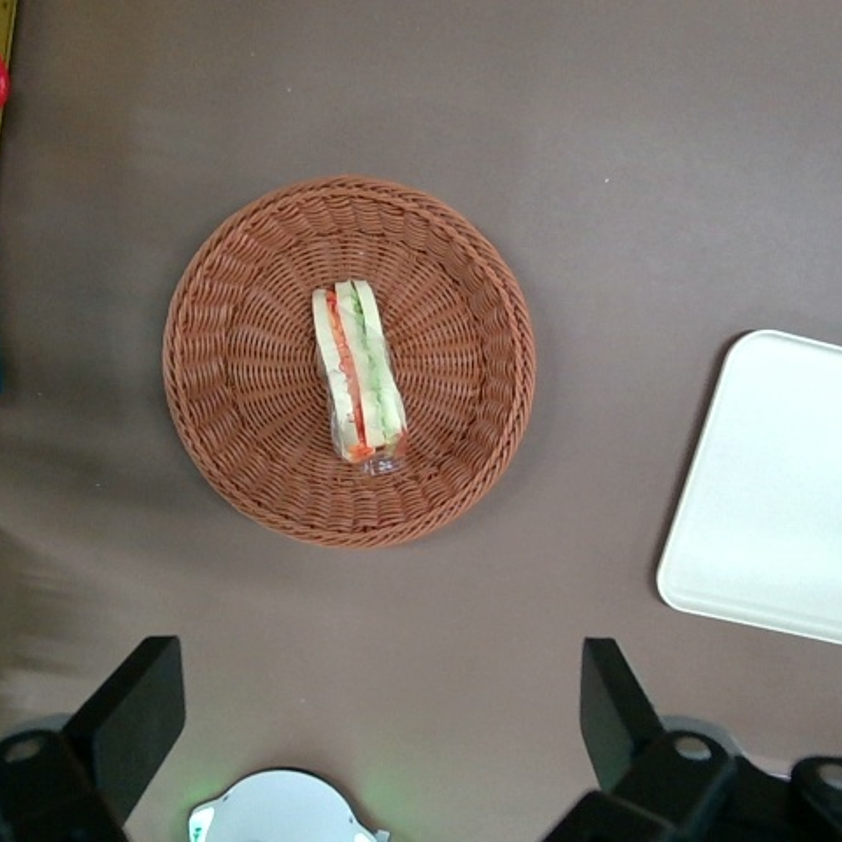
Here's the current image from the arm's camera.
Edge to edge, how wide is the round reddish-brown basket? My estimate is 293 mm.
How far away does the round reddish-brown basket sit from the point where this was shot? 579 mm, roughly.
